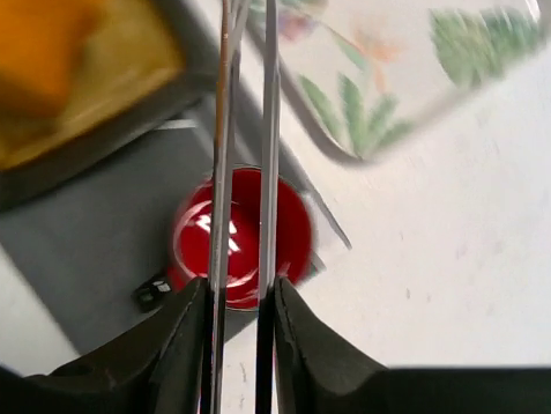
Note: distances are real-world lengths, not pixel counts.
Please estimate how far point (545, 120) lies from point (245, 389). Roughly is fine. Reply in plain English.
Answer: A straight line from point (545, 120) to point (245, 389) would be 399 millimeters long.
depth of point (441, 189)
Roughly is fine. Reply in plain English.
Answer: The camera's distance to point (441, 189) comes out to 425 millimeters.
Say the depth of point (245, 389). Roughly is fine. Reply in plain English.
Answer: The camera sees point (245, 389) at a depth of 347 millimeters.
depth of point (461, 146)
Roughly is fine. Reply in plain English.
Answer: In camera coordinates, point (461, 146) has a depth of 437 millimeters.
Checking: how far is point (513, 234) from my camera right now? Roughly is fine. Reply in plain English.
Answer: Measured from the camera, point (513, 234) is 447 millimeters away.
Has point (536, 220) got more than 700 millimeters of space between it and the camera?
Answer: no
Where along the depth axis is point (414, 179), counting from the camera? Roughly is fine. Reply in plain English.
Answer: From the viewpoint of this photo, point (414, 179) is 417 millimeters away.
